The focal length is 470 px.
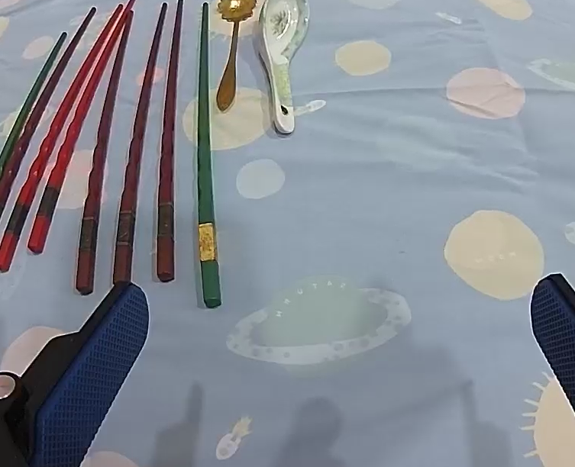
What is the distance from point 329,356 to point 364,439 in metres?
0.038

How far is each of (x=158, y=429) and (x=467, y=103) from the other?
233mm

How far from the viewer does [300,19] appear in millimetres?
303

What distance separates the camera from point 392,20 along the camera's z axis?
29.8cm

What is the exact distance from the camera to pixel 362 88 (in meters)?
0.267

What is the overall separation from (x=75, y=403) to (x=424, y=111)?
0.231m

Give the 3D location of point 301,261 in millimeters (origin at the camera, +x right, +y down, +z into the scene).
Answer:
(6, 13, 214)

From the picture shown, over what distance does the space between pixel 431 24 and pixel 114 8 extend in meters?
0.258

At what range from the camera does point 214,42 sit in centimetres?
30.4

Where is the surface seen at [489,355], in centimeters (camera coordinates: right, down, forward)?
(8.1, 5.4, 18.0)

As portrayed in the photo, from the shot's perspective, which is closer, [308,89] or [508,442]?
[508,442]

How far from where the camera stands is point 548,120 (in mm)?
240

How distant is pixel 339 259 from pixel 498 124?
12.2cm

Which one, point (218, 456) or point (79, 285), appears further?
point (79, 285)

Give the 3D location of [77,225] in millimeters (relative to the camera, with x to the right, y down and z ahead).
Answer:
(-112, -1, 235)

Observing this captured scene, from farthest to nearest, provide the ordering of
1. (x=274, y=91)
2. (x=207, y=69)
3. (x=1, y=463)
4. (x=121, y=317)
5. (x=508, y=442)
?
(x=207, y=69) → (x=274, y=91) → (x=508, y=442) → (x=121, y=317) → (x=1, y=463)

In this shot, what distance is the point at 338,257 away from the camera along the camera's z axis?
213 millimetres

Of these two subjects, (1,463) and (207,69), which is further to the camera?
(207,69)

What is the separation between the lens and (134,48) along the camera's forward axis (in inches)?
12.29

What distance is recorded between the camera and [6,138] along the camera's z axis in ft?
0.905

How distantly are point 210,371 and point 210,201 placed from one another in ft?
0.274

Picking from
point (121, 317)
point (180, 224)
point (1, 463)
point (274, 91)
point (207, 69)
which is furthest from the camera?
point (207, 69)

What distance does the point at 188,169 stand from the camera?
24.8 cm
